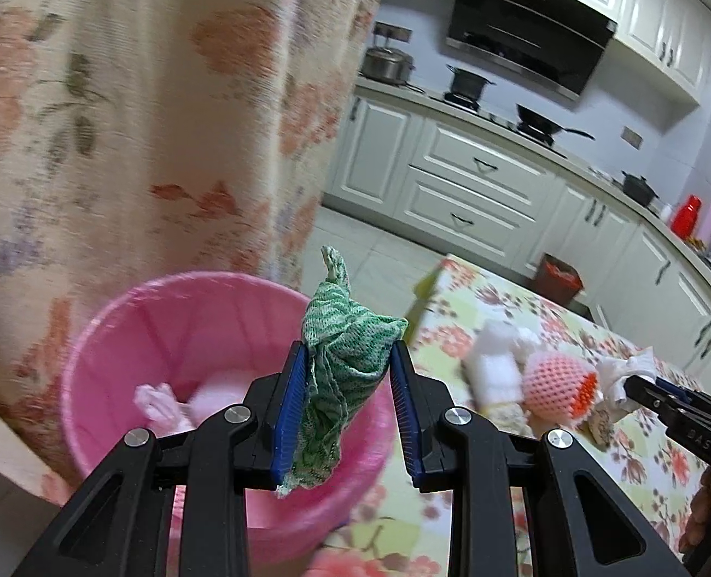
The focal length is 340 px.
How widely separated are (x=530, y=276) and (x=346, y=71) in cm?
165.4

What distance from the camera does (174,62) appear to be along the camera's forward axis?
0.193 metres

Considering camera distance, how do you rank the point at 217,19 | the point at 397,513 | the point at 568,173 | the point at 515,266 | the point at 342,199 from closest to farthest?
the point at 217,19 → the point at 397,513 → the point at 568,173 → the point at 515,266 → the point at 342,199

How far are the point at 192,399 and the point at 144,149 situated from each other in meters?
0.254

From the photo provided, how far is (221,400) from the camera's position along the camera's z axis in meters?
0.322

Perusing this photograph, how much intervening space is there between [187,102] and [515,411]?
1.403ft

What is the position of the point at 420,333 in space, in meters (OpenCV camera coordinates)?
(0.083, 0.058, 0.422)

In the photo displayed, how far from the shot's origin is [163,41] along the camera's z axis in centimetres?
17.1

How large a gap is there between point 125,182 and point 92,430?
195mm

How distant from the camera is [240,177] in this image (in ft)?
0.990

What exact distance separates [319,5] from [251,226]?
0.286 metres

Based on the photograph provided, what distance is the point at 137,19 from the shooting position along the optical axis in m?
0.138

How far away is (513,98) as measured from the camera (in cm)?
170.1

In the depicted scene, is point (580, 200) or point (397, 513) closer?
point (397, 513)

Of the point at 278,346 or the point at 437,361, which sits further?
the point at 437,361

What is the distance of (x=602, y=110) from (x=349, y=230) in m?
1.859

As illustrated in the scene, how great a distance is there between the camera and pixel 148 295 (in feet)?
0.848

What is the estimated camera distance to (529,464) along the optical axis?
6.5 cm

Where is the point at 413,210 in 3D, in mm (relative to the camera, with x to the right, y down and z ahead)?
(319, -423, 1791)

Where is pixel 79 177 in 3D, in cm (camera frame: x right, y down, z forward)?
(-19.5, -7.5, 16.9)

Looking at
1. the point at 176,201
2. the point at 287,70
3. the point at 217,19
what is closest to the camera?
the point at 217,19

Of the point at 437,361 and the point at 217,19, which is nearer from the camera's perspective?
the point at 217,19

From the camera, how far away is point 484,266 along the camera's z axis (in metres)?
1.823
